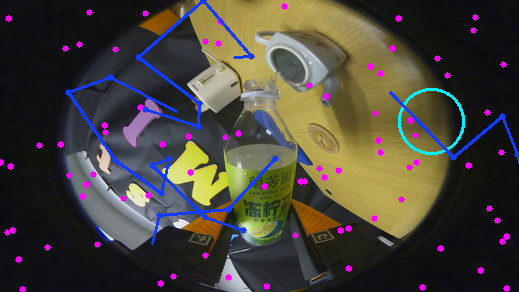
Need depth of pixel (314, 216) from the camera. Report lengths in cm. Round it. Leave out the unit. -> 9
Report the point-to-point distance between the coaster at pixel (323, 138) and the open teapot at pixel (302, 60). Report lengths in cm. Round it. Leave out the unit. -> 27
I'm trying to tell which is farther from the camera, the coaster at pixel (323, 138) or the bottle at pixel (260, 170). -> coaster
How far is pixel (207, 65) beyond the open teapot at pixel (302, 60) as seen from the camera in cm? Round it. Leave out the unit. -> 40
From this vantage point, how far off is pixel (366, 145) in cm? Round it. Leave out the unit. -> 18
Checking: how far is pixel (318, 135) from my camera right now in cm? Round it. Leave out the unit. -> 32
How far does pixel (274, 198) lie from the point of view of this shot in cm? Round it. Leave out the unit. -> 9
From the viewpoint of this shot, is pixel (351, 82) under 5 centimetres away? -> Nope.
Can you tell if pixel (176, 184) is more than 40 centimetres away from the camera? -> Yep.
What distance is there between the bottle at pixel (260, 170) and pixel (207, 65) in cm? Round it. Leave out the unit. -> 69
